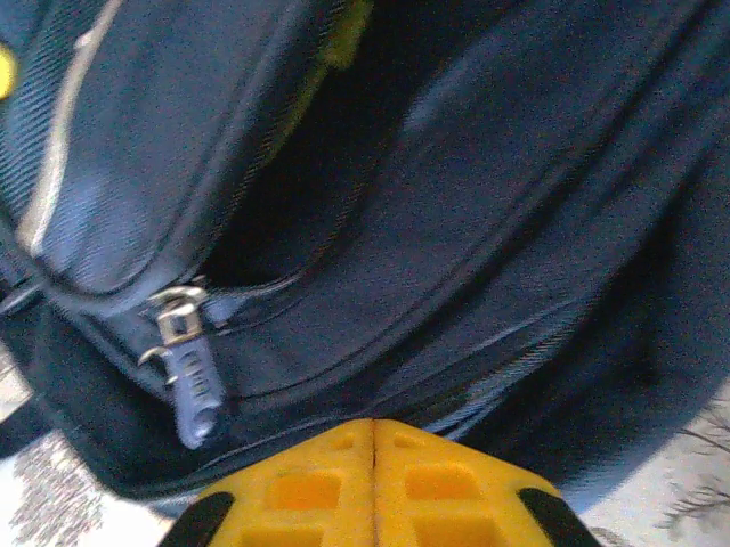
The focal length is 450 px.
Comparing pixel [3, 382] and pixel [98, 188], the more distant object is pixel [3, 382].
Relative to the camera, pixel [638, 301] sits at a depth of 4.3 inches.
Seen from the camera, pixel [414, 339] lies at a depth of 4.4 inches.
